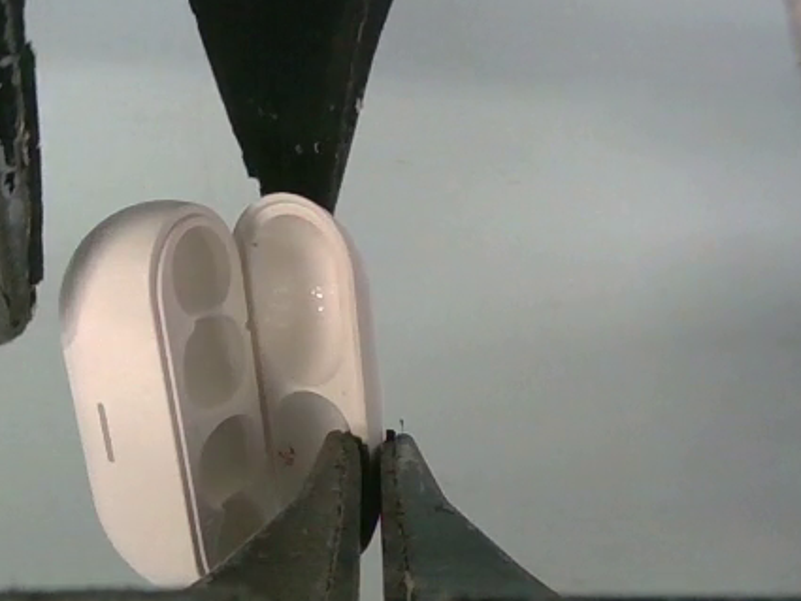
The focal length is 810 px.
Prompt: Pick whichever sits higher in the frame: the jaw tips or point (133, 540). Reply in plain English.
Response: In the frame, the jaw tips appear higher than point (133, 540).

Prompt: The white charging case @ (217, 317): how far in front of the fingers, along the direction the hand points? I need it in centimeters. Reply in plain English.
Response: To be level with the white charging case @ (217, 317), the gripper must still advance 0.6 centimeters.

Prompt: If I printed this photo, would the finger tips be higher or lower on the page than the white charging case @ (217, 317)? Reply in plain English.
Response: In the photo, the finger tips appear lower than the white charging case @ (217, 317).

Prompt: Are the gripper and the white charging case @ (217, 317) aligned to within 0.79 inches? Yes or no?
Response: no

